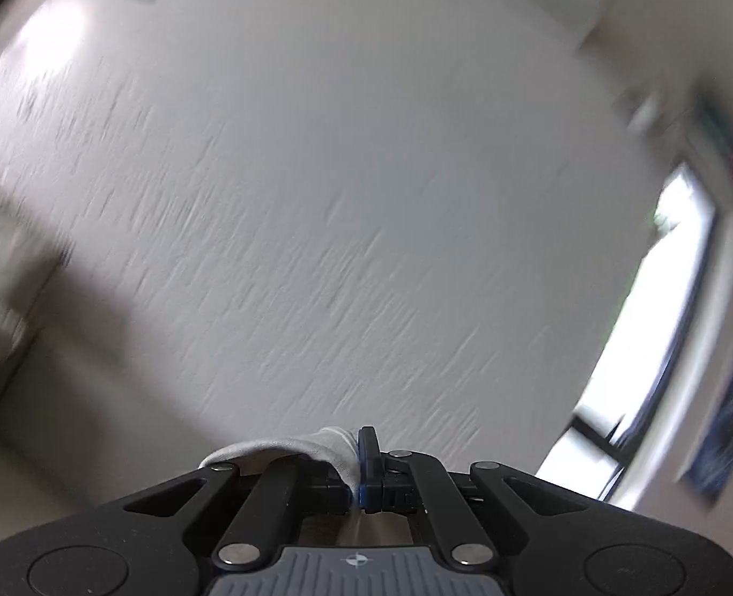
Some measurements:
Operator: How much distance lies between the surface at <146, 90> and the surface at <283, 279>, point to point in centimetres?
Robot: 61.1 cm.
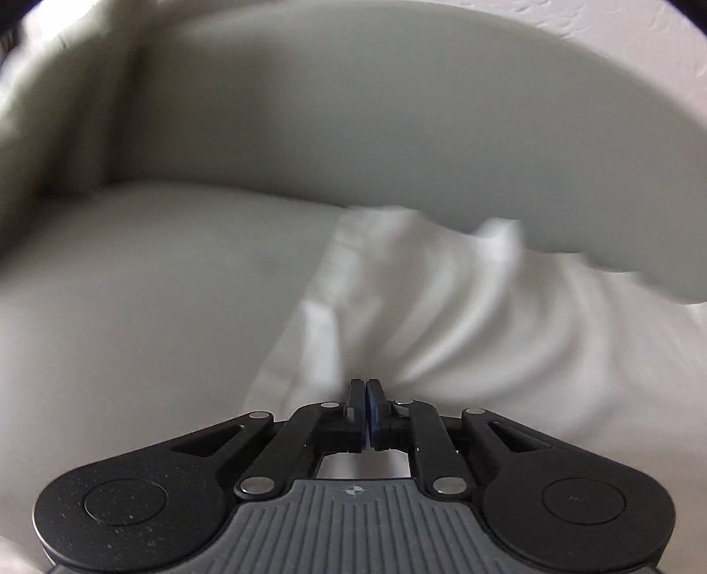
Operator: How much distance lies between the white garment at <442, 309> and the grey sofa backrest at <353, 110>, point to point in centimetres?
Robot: 22.8 cm.
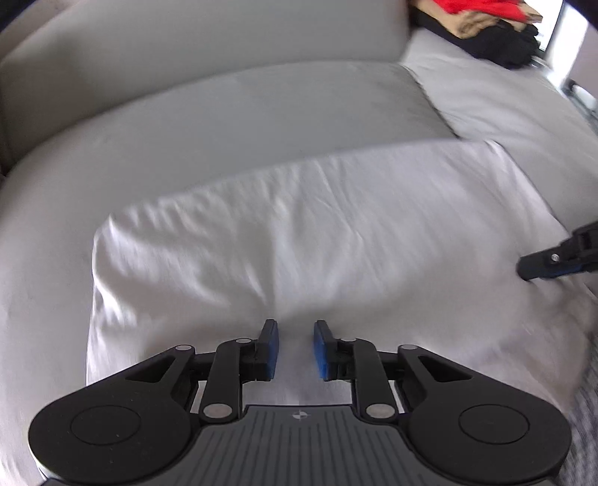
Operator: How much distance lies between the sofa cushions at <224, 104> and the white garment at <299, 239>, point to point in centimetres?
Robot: 23.0 cm.
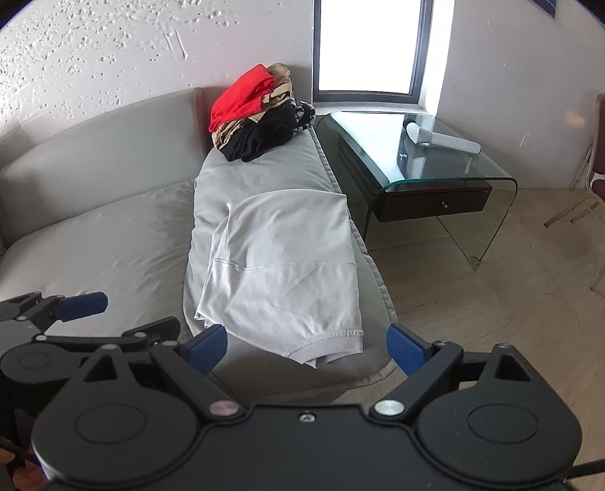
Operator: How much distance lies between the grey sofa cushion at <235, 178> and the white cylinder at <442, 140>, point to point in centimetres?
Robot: 60.7 cm.
